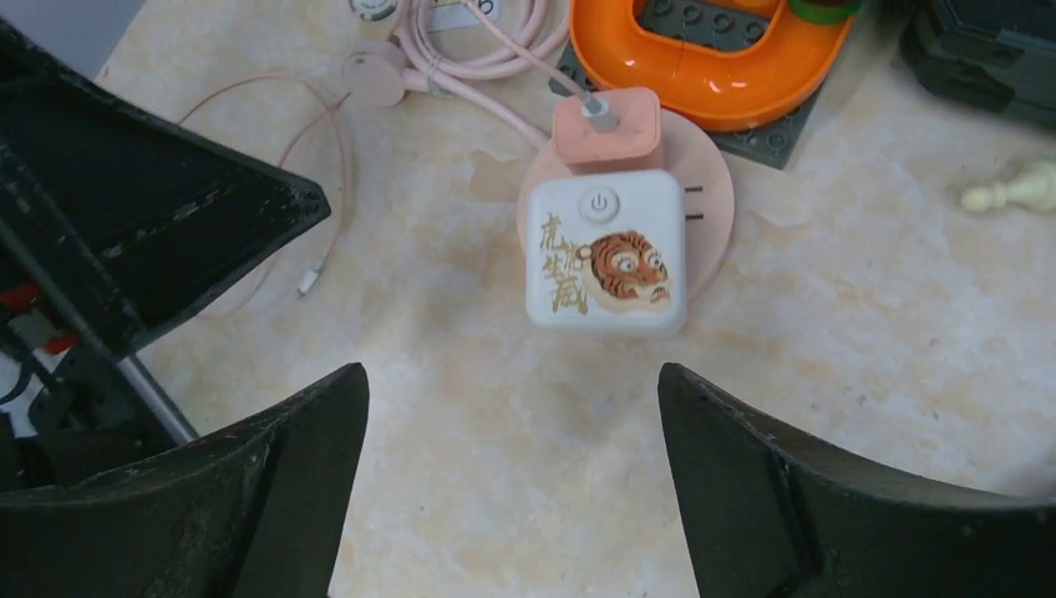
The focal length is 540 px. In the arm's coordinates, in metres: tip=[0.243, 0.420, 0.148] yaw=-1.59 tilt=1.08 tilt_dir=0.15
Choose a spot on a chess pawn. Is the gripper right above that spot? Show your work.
Chess pawn: at (1027, 189)
Going straight down, the gripper lands at: (593, 388)
Error right in the image: about 0.181 m
Error up in the image: about 0.076 m
Image right, in the arm's axes = (cos(yaw), sin(yaw)) = (cos(-1.59), sin(-1.59)) = (-0.019, -1.000)
Image up, in the arm's axes = (-sin(yaw), cos(yaw)) = (1.000, -0.019)
Move = error right * image right + error up * image up = 0.181 * (-0.019, -1.000) + 0.076 * (1.000, -0.019) = (0.073, -0.182) m
New position = tip + move = (0.243, 0.420) + (0.073, -0.182) = (0.316, 0.238) m
Distance to move = sqrt(0.073^2 + (-0.182)^2) = 0.196 m
Lined up (within 0.02 m)? 0.196 >= 0.02, so no
